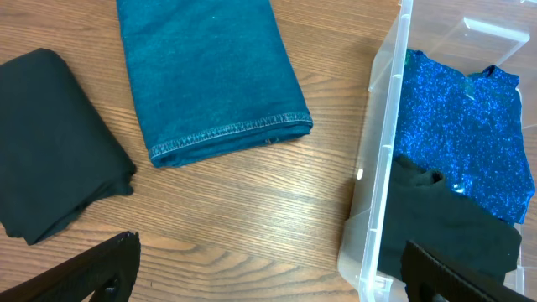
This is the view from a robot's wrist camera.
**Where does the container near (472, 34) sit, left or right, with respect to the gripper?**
right

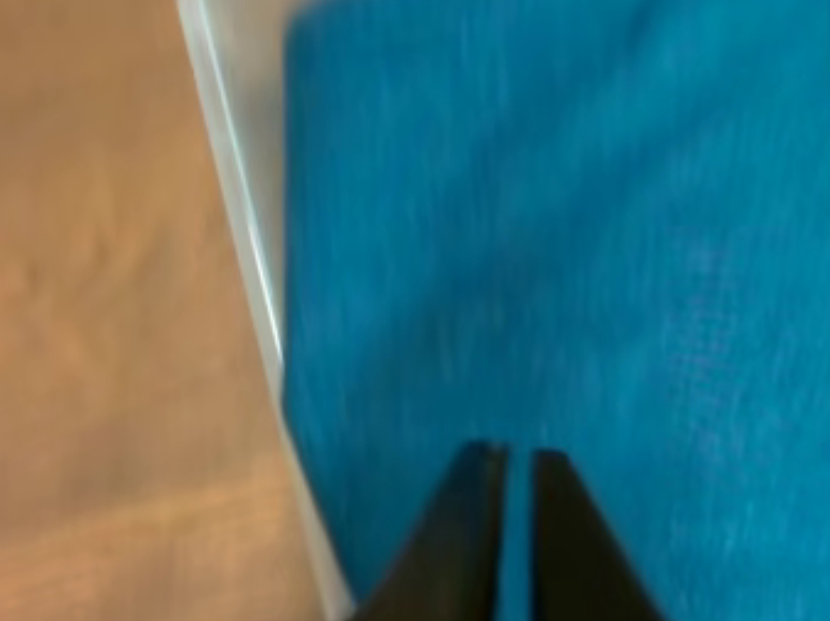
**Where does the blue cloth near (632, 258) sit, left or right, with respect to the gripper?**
right

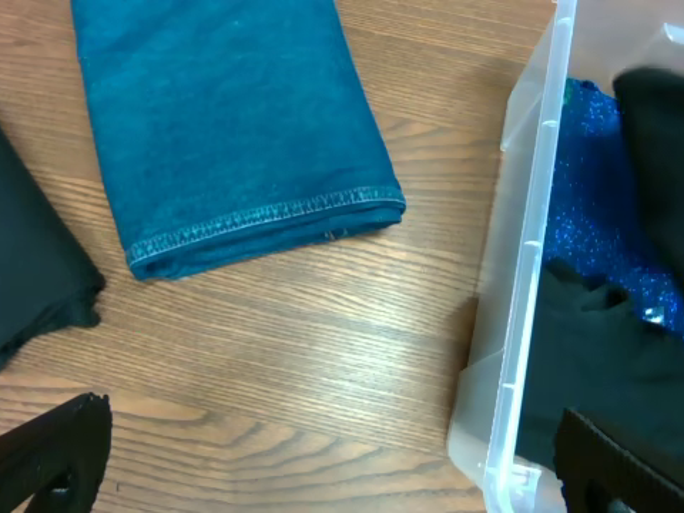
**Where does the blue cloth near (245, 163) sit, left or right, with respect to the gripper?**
left

